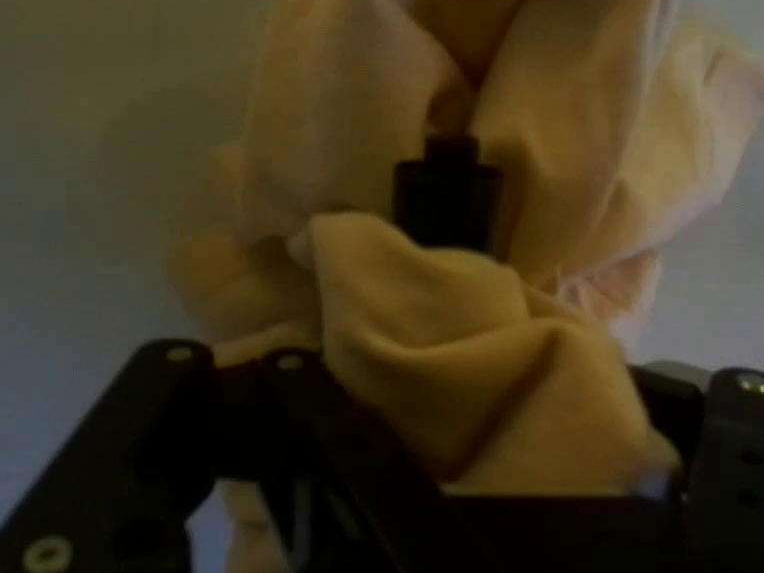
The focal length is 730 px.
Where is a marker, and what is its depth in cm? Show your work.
Position in the image: (448, 202)
Edges: (393, 184), (498, 197)
Size in pixels = sqrt((498 - 393)^2 + (197 - 184)^2) = 106 px
Actual size ≈ 2.1 cm
Distance from the camera = focal length * actual size / size in pixels = 730 * 2.1 / 106 = 14.5 cm
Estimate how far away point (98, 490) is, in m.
0.093
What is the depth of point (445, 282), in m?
0.127
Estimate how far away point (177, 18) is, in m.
0.220
